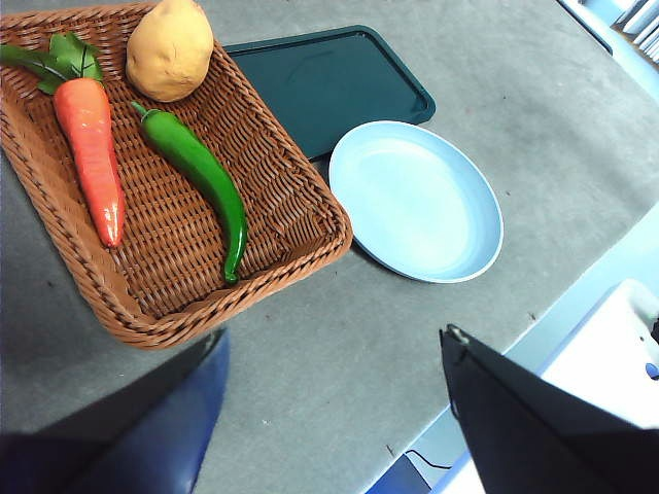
Alignment to the carrot, two components please: lateral and vertical. A rough figure will do.
Left by 18 cm and up by 1 cm
How distant is the potato from the gripper fingertips? A rough figure will do.
34 cm
Align with the pepper: left or right?
Left
Tell me the along-axis distance from the gripper's tips to the pepper. A rough figure will do.
26 cm
How far do the fingertips need to slide left or right to match up with the wicker basket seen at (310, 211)? A rough figure will do.
Left by 2 cm
If the end effector travels 10 cm straight along where it's pointed, does it stop short of the wicker basket? Reply YES or NO.
YES
